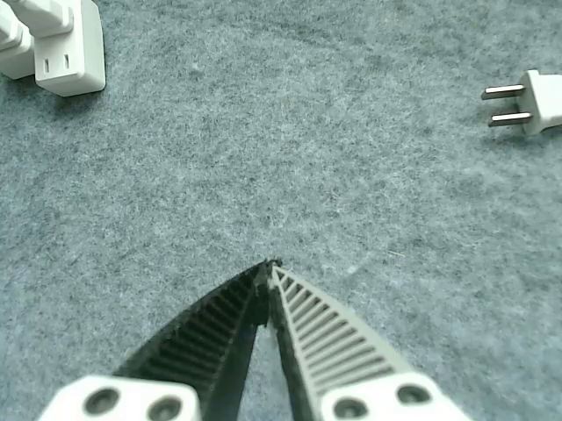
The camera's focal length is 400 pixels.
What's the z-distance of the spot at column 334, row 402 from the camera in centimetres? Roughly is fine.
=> 7 cm
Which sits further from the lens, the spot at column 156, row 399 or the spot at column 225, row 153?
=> the spot at column 225, row 153
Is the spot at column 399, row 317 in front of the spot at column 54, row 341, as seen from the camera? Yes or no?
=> yes
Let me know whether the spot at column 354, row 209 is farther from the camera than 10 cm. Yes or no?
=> yes
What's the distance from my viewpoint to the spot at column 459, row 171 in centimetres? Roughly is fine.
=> 16 cm
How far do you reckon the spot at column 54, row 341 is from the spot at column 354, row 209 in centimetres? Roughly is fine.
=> 15 cm
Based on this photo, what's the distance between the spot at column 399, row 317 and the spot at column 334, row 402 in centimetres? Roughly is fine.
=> 9 cm
